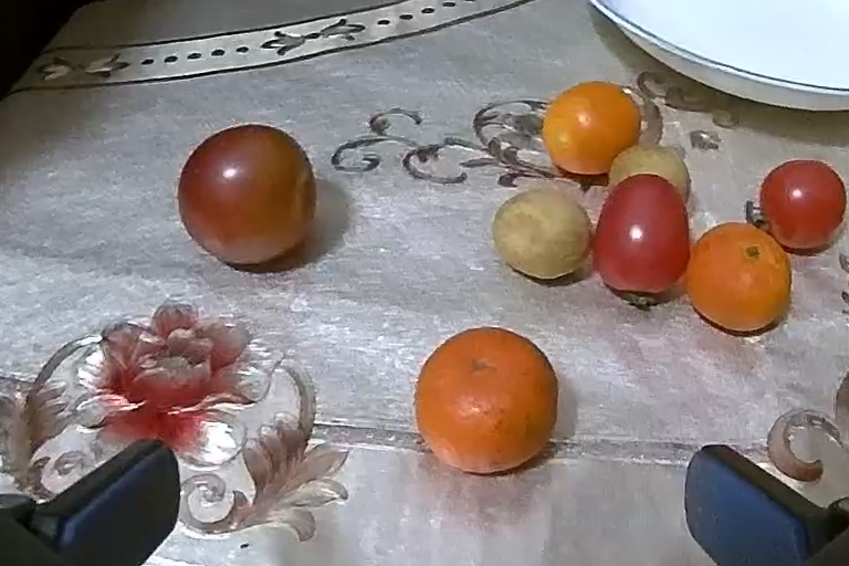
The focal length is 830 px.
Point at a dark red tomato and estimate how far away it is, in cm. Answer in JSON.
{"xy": [244, 196], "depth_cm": 22.6}
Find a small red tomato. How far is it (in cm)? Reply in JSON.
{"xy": [804, 201], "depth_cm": 23.4}
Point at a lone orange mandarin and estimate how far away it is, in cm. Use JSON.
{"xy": [486, 400], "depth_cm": 18.4}
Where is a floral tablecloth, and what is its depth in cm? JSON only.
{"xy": [320, 287], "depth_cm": 24.1}
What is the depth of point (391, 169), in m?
0.278
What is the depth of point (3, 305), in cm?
23.5
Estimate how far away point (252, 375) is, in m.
0.219
